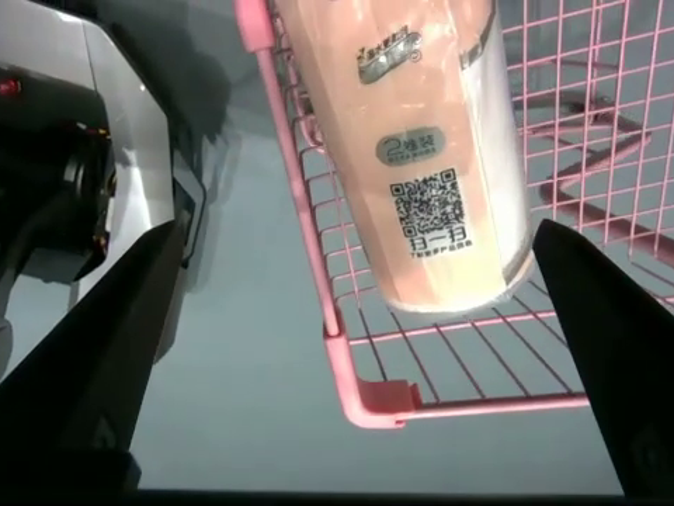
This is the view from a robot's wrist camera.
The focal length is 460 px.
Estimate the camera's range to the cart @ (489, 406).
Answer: 0.301 metres
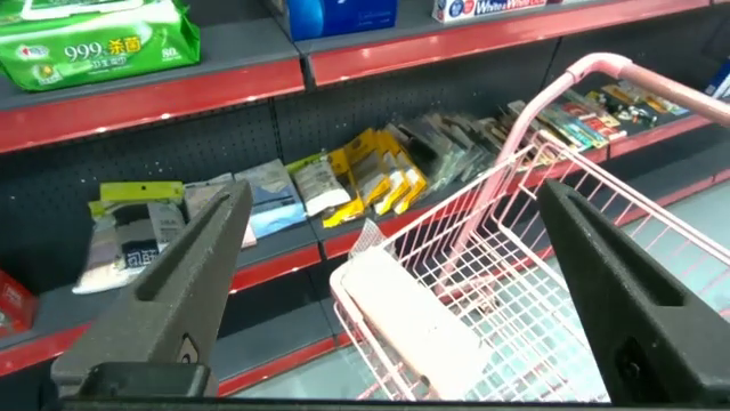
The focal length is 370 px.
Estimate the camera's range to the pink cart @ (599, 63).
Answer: 0.582 metres
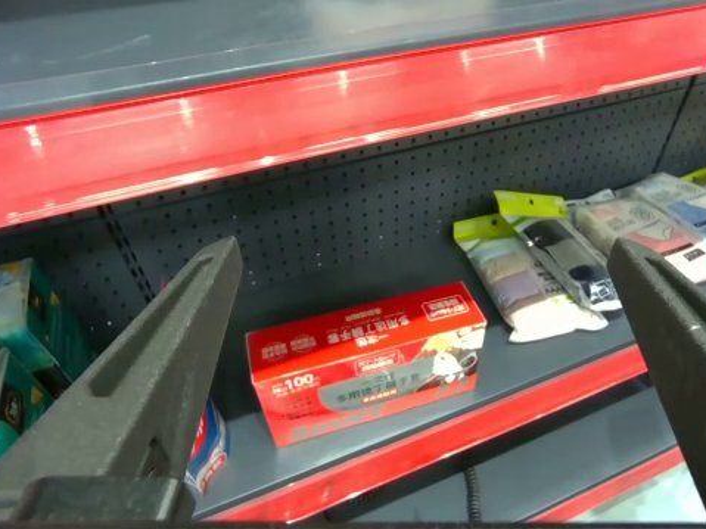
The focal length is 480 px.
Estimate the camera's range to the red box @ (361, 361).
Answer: 0.474 metres
